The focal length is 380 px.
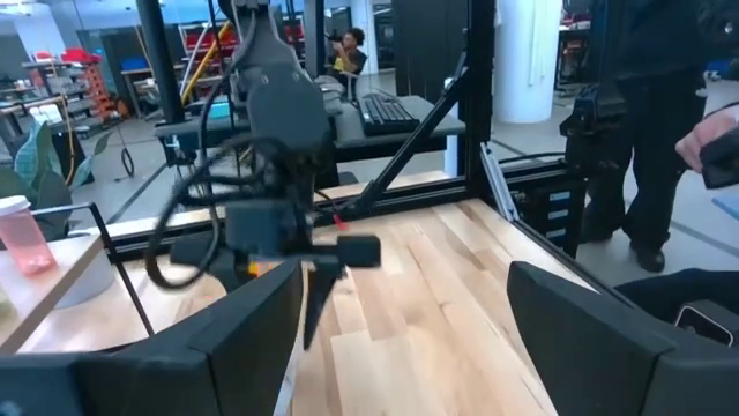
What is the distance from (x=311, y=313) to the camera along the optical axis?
33.2cm

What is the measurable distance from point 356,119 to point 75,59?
4223 mm

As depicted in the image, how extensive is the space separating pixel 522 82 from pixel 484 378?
3.867 meters

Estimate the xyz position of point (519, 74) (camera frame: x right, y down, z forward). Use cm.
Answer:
(142.9, -133.5, 363.5)

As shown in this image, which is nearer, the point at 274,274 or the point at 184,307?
the point at 274,274

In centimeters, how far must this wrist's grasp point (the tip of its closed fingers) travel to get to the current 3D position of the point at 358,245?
21.5

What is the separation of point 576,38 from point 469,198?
4.438 metres

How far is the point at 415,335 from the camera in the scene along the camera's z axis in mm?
403

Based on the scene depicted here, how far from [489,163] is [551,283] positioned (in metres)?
0.596

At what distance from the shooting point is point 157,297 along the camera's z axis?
0.510 metres

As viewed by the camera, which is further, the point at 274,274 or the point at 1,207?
the point at 1,207

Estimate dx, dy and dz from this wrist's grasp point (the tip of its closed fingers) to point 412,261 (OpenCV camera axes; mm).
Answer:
(47, 52, 422)

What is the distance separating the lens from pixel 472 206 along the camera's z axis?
26.34 inches

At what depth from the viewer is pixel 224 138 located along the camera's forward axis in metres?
0.914

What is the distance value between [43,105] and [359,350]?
15.521ft

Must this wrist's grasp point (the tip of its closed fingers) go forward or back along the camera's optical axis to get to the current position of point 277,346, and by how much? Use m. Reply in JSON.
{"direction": "back", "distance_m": 0.023}

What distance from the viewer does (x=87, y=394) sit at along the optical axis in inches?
1.45

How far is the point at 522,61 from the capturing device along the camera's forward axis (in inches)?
141.07

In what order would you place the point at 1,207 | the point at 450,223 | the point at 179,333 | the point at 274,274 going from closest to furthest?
the point at 179,333, the point at 274,274, the point at 1,207, the point at 450,223

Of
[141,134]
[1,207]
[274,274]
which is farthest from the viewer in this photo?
[141,134]

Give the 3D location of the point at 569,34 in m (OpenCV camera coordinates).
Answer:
(2.184, -1.964, 4.106)

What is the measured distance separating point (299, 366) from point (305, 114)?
0.251 m

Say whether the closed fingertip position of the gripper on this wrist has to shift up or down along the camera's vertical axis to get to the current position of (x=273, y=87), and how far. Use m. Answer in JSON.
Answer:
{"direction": "up", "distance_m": 0.113}

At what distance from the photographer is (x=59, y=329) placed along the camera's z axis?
46.6 centimetres

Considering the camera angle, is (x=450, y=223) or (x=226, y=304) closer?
(x=226, y=304)

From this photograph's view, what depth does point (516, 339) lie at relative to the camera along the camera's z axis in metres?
0.384

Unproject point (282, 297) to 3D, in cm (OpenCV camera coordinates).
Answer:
(-2.2, 2.1, 8.9)
